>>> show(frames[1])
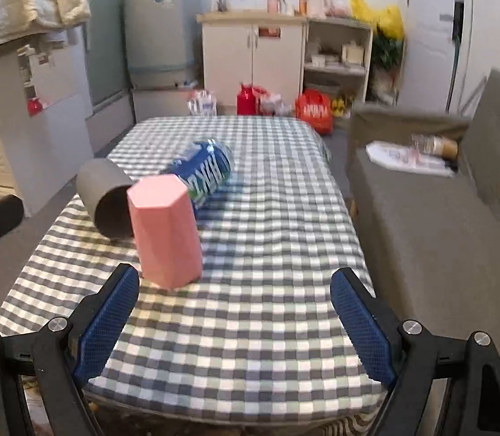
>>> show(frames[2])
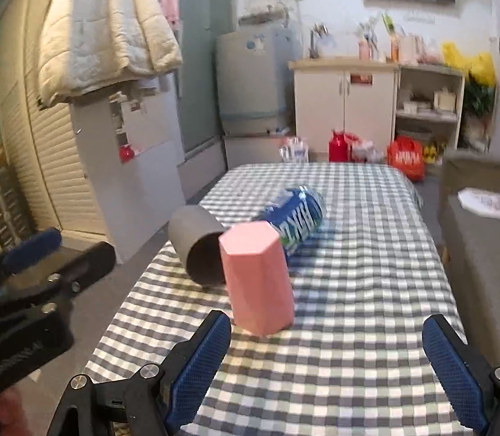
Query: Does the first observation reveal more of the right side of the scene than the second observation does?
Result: yes
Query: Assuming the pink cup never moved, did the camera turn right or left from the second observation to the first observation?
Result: right
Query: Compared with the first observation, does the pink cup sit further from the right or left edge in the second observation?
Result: left
